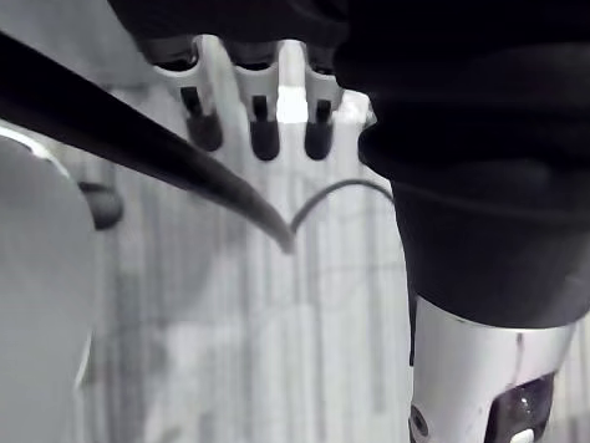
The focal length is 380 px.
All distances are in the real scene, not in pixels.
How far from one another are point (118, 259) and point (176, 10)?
55.0cm

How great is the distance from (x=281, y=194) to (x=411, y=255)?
0.60 metres

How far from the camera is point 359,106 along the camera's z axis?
0.73 meters

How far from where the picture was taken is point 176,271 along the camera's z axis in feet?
1.96

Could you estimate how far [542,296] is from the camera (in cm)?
6.0

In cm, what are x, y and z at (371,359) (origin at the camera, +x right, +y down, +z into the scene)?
(15.0, 27.0, 72.3)

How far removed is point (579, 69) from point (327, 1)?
0.145 feet

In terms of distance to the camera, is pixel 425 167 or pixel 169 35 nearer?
pixel 425 167

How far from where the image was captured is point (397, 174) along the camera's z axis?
6.3 cm

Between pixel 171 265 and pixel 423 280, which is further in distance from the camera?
pixel 171 265

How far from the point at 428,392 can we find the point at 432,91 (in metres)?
0.07

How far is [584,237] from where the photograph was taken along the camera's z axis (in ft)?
0.18

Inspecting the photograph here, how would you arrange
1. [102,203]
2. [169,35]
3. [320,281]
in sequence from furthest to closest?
1. [320,281]
2. [102,203]
3. [169,35]

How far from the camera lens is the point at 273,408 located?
0.65 metres

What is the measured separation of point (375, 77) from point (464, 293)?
0.131ft

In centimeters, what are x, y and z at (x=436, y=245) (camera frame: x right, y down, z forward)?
(2.5, 0.4, 6.6)

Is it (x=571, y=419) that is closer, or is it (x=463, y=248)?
(x=463, y=248)

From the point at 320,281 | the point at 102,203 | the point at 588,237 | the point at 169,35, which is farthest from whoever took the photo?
the point at 320,281

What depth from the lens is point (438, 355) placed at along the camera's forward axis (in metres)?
0.08

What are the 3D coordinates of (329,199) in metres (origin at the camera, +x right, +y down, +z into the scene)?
(0.065, -0.039, 0.700)

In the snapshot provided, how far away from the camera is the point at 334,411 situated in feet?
2.26

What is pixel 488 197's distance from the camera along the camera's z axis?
0.178ft

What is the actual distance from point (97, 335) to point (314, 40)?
1.949 ft
